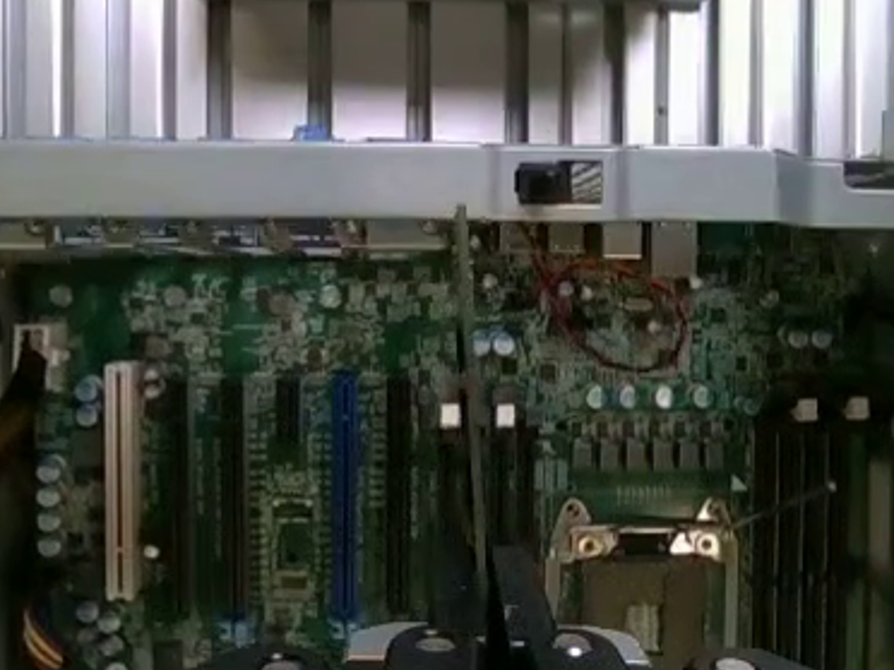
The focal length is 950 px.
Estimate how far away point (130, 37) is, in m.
0.373
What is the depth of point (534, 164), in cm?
21.2
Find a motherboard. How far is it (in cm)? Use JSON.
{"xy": [251, 421], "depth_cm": 36.0}
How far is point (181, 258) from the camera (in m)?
0.357
